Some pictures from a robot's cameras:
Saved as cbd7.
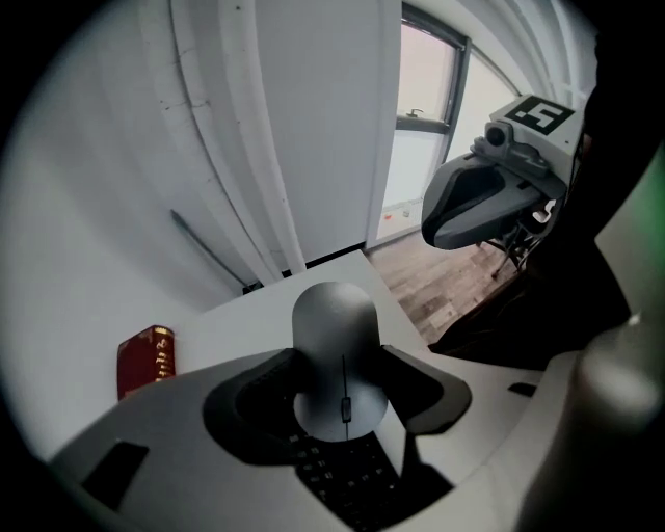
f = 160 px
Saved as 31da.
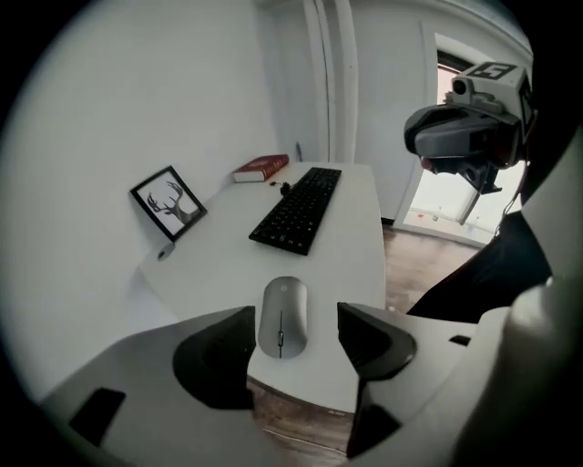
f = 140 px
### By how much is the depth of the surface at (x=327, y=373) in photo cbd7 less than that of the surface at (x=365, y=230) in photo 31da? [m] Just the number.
0.18

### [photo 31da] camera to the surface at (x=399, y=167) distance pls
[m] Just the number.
0.92

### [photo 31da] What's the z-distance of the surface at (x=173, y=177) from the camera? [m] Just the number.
0.33

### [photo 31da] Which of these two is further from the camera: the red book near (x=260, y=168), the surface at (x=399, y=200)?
surface at (x=399, y=200)

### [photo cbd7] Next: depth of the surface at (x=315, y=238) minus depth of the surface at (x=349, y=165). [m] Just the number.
0.30

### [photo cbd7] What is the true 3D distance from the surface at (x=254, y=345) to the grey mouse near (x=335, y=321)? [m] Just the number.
0.19

